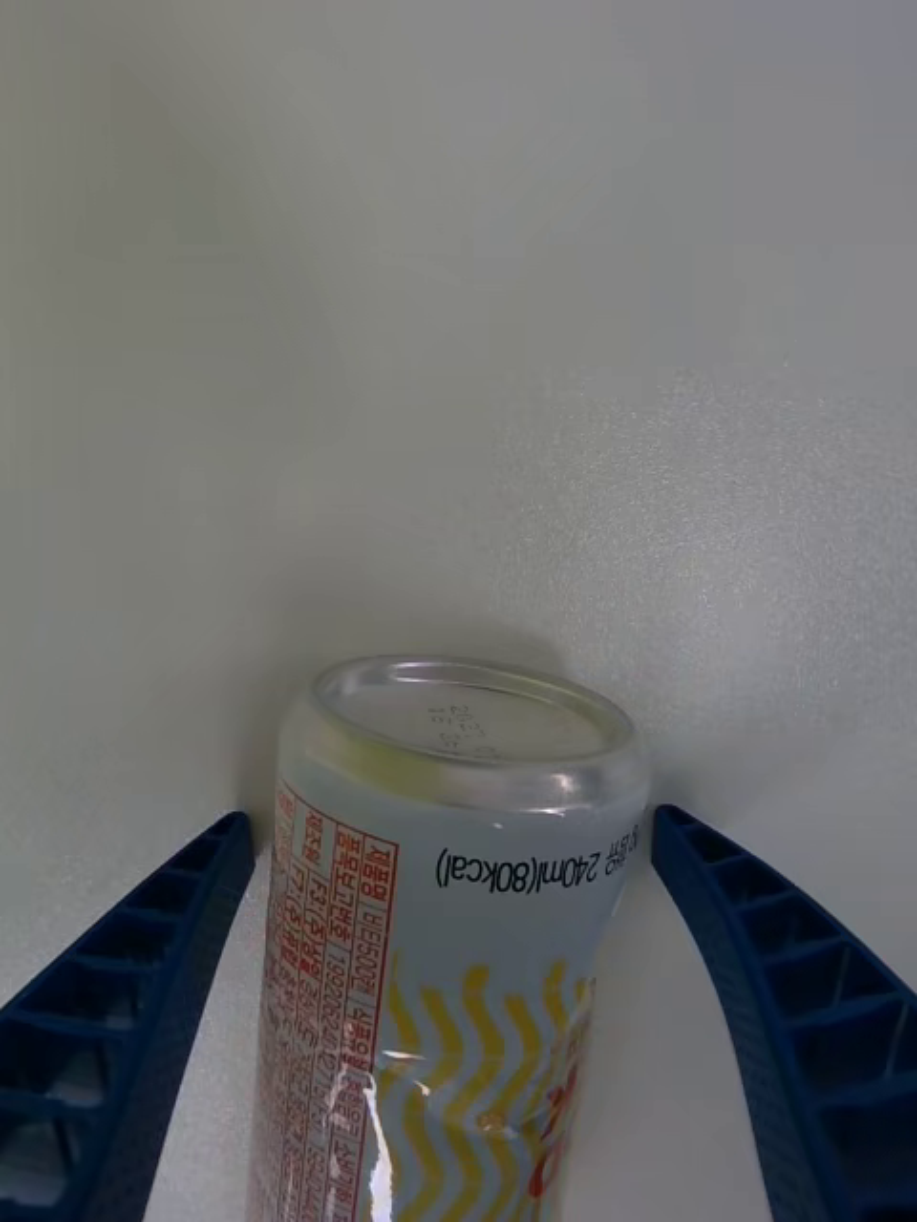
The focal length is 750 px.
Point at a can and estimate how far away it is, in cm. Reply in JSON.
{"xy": [449, 917], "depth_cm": 8.7}
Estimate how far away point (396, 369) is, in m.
0.124
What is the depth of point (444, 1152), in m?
0.094
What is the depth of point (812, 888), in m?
0.135
